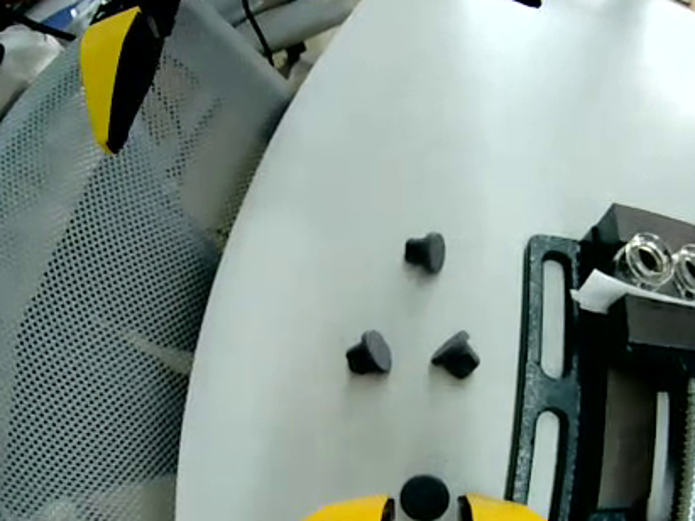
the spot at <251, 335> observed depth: 17.2 centimeters.
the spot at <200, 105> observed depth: 23.3 centimeters.
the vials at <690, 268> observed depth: 8.9 centimeters.
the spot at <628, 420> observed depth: 9.2 centimeters.
